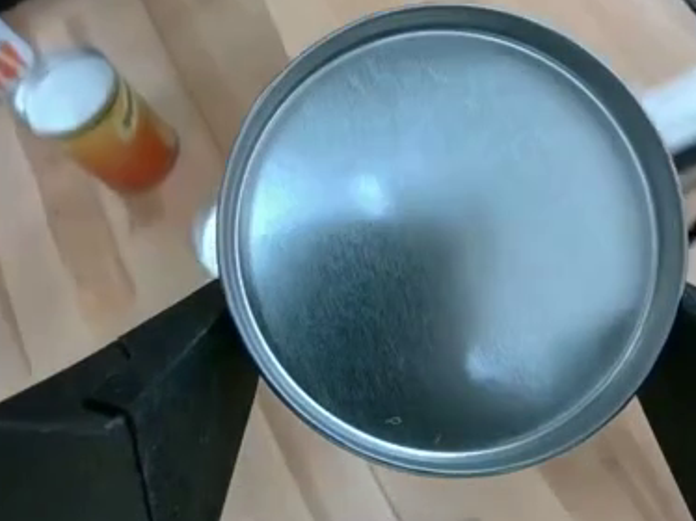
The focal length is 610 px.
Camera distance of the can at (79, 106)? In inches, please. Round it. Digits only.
15
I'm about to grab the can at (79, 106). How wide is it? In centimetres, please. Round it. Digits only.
6
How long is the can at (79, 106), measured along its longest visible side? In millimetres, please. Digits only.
114
